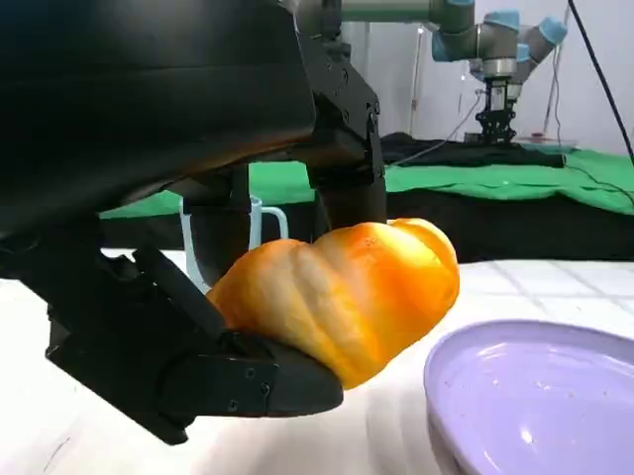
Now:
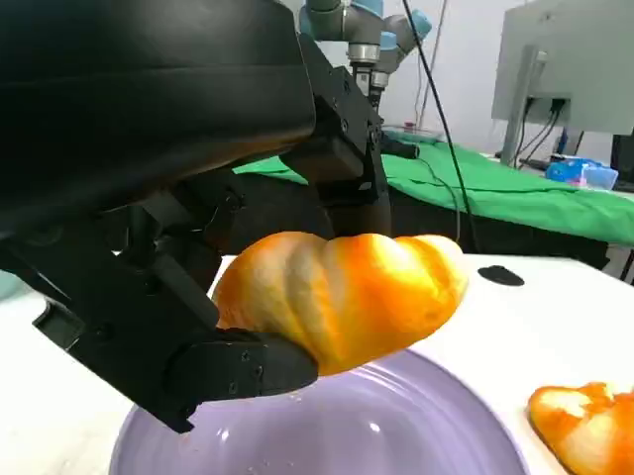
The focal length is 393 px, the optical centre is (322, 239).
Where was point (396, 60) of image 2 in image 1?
[529, 71]
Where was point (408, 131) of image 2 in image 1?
[536, 141]
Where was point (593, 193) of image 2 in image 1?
out of view
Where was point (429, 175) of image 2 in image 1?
[591, 182]
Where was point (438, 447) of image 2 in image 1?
out of view
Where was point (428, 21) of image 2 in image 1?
[563, 27]
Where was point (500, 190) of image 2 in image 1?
out of view
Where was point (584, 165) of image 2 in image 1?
out of view
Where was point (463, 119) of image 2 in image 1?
[596, 123]
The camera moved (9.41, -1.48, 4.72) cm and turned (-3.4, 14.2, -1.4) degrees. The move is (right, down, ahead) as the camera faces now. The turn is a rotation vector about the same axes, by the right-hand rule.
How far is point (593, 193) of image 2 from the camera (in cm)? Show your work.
In image 1: out of view, so can't triangulate
Depth by eye ≈ 63.6 cm
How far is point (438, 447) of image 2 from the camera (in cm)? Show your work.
In image 1: out of view, so can't triangulate
Depth by eye ≈ 21.9 cm
